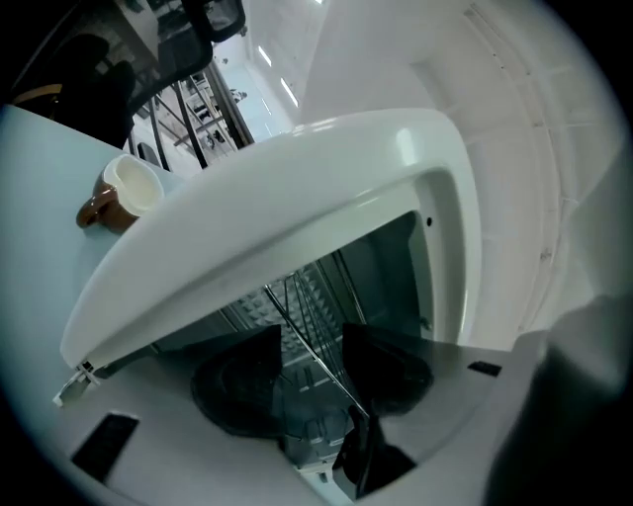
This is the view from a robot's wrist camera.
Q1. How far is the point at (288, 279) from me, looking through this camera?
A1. 0.290m

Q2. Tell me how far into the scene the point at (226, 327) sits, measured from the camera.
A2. 0.240m

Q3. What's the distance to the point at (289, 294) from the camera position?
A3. 0.297m

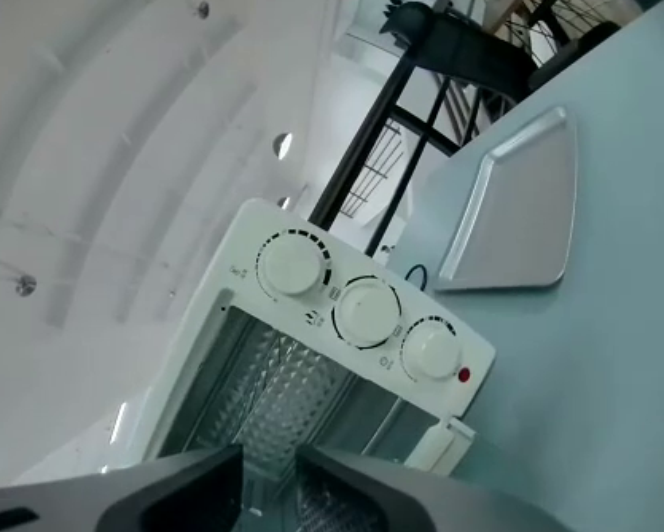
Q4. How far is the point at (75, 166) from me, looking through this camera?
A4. 1.657m

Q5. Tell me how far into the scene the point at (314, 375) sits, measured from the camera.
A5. 0.401m

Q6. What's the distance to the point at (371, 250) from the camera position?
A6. 0.878m

